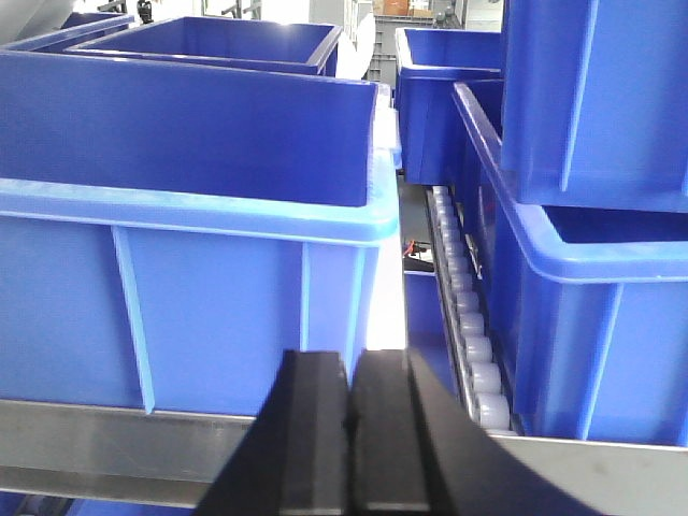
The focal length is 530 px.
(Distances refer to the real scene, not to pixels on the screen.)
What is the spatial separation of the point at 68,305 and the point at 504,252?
1.037 ft

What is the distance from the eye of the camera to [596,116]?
12.07 inches

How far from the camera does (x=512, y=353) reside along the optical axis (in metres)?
0.427

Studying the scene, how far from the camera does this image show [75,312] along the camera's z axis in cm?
31.8

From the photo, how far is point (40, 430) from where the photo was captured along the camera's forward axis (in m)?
0.371

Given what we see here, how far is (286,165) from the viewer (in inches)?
23.20

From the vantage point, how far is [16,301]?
0.317 metres

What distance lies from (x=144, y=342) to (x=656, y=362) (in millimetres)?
311

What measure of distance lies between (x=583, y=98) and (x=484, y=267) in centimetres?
26.2

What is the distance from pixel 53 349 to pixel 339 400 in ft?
0.998

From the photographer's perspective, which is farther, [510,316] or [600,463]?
[510,316]

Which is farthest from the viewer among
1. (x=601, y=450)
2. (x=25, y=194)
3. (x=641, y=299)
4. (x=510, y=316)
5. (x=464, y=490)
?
(x=510, y=316)

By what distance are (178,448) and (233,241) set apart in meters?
0.173

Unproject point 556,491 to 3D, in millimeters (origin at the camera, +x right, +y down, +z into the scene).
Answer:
(27, 32, 69)

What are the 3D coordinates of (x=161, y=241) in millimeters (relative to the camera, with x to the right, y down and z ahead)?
(-97, 0, 287)

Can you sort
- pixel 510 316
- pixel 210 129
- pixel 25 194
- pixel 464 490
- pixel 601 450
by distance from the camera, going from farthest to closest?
pixel 210 129 > pixel 510 316 > pixel 601 450 > pixel 25 194 > pixel 464 490

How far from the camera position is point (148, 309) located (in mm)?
313

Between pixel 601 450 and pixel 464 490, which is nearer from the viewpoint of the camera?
pixel 464 490

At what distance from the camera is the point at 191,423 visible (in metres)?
0.359

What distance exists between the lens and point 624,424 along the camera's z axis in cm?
35.6

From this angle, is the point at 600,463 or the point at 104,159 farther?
the point at 104,159

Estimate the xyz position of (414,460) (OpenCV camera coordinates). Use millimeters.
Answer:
(11, 34, 82)

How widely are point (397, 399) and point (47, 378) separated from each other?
33.3 cm
